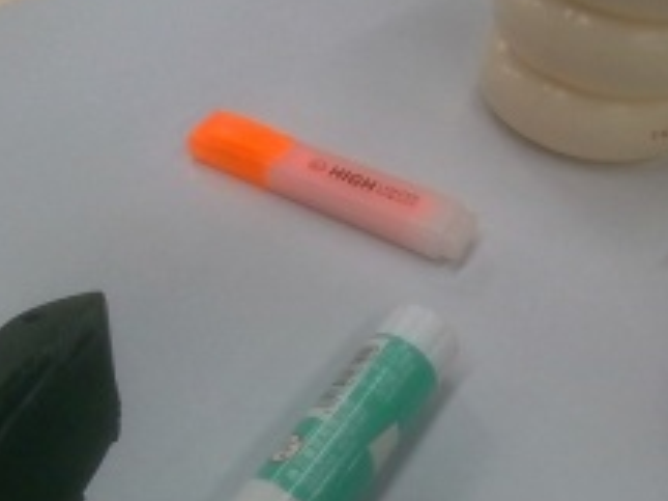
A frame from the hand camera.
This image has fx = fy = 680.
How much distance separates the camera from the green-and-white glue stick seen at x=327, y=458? 17.1 cm.
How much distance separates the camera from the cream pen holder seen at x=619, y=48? 24.9 cm.
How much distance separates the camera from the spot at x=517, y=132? 30.4 cm.
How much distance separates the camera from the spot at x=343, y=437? 17.5 cm.
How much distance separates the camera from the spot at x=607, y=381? 21.7 cm.
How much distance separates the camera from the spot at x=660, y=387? 21.6 cm.
